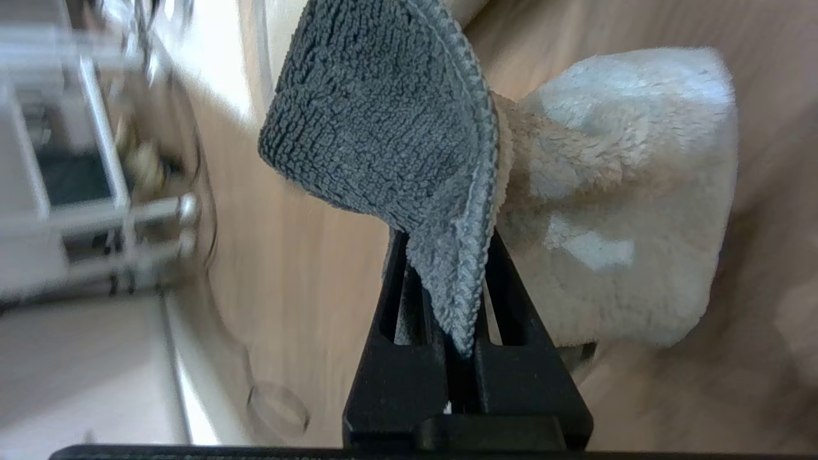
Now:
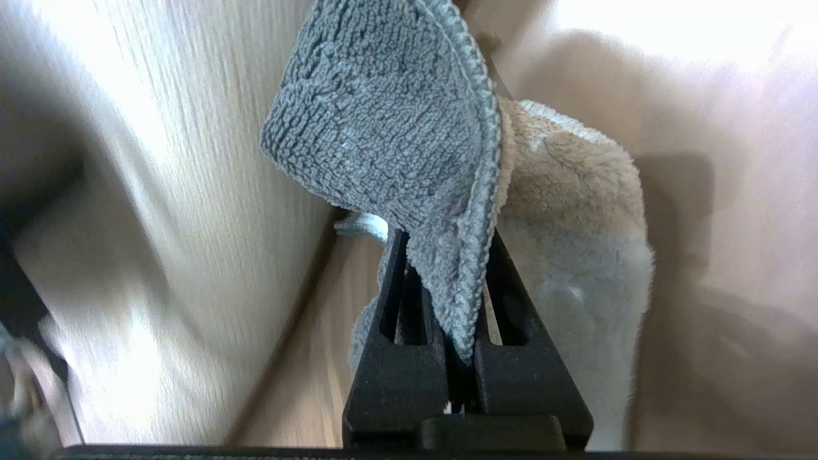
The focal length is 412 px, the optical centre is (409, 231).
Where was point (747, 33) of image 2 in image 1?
out of view
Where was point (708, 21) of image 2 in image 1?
out of view
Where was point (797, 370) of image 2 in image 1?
out of view
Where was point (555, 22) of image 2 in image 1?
out of view
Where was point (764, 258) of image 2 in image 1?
out of view
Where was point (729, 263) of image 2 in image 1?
out of view
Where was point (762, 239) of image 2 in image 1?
out of view
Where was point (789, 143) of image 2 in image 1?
out of view
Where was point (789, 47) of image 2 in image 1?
out of view
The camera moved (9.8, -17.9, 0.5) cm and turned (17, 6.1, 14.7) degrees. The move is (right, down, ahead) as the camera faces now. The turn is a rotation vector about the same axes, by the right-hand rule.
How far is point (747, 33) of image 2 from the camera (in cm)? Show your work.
Same point in image 1: out of view, so can't triangulate
Depth by eye ≈ 13.1 cm
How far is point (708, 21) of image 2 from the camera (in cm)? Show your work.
Same point in image 1: out of view, so can't triangulate
Depth by eye ≈ 13.7 cm
